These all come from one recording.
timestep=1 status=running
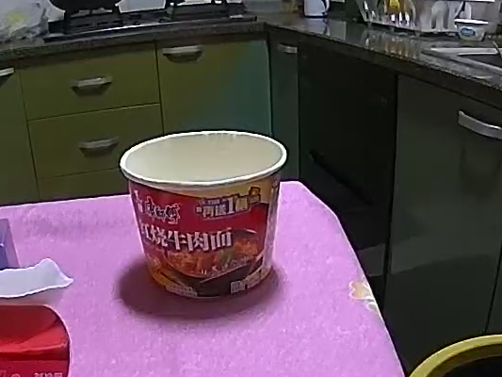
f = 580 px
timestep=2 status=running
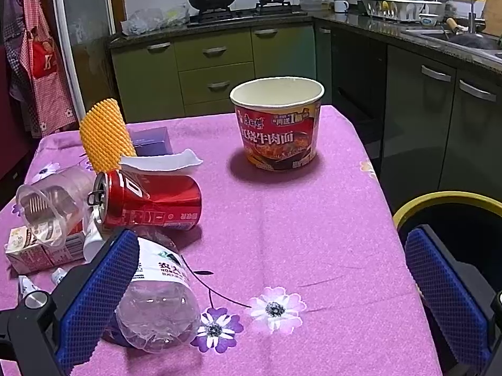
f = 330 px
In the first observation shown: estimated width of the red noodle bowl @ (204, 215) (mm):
111
